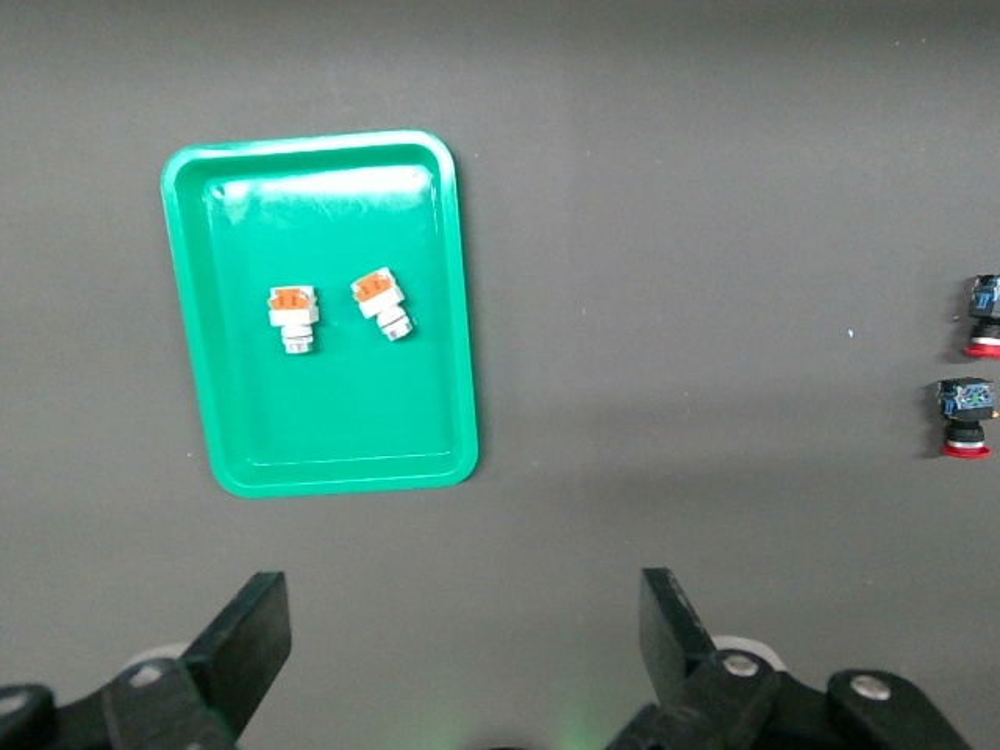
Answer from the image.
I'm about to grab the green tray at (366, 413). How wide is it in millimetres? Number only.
263

